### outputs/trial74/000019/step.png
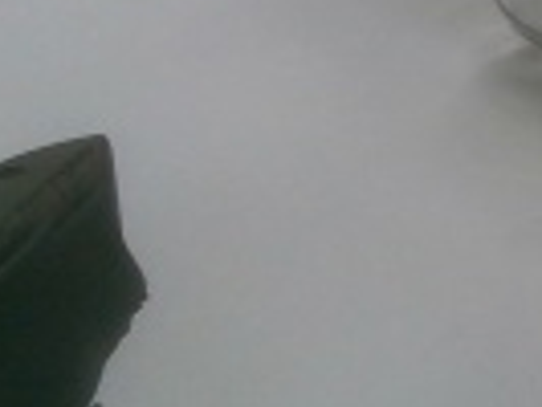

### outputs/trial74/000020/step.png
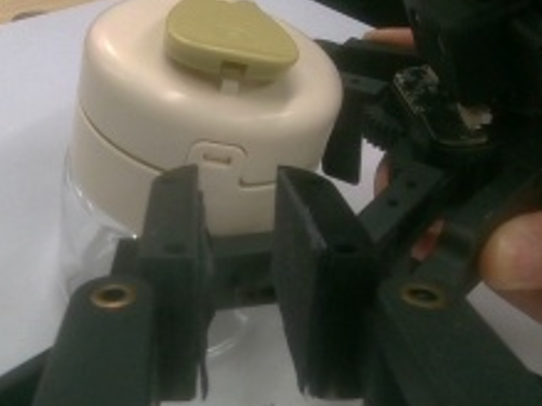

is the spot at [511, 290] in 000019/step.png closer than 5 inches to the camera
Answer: No
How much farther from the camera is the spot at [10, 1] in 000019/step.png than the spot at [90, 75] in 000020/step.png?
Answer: 9.1 inches
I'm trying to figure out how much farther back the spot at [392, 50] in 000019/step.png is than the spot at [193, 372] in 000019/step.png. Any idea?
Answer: 5.4 inches
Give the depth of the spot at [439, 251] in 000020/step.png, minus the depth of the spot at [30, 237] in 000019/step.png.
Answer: 2.6 inches
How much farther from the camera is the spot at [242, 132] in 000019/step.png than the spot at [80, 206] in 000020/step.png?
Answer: 5.3 inches
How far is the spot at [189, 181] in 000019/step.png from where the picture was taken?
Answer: 10.8 inches
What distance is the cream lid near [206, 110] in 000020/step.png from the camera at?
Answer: 5.2 inches
